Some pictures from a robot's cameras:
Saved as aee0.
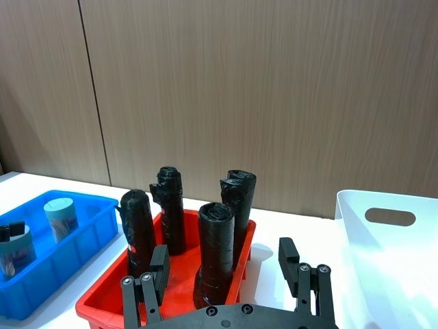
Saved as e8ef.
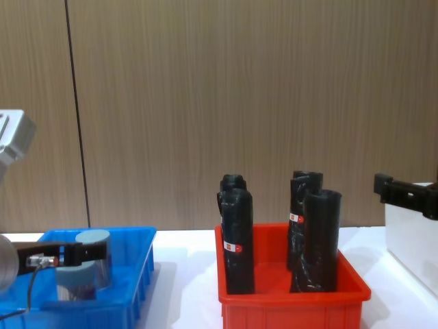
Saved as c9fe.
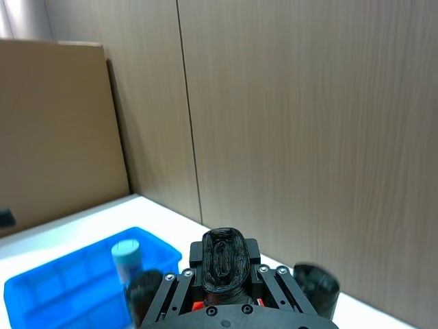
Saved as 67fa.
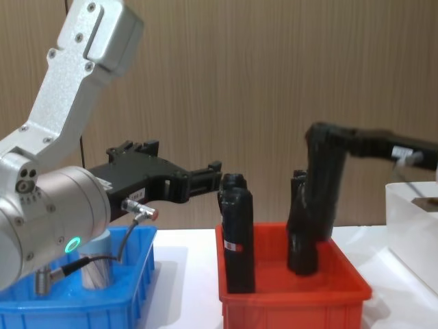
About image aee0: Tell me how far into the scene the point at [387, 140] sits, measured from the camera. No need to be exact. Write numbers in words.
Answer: five hundred two millimetres
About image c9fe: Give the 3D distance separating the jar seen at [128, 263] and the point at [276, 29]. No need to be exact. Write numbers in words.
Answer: four hundred sixty-two millimetres
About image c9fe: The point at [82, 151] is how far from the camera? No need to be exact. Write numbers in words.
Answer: eight hundred sixty-nine millimetres
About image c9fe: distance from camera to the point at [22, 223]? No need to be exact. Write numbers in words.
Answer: seven hundred eighty-four millimetres
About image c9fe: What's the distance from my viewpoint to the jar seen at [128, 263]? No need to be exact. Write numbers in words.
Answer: four hundred seventy millimetres
